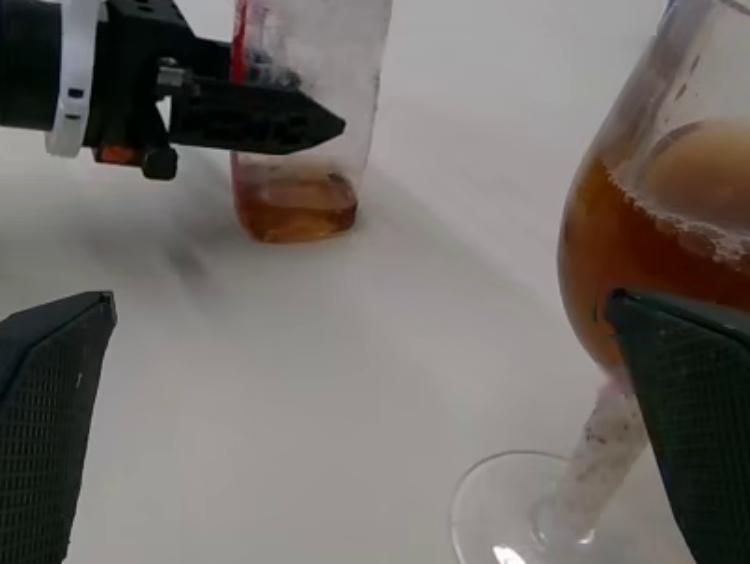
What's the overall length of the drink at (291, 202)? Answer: It's about 5.7 centimeters long.
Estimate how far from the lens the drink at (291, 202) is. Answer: The depth is 34.4 centimeters.
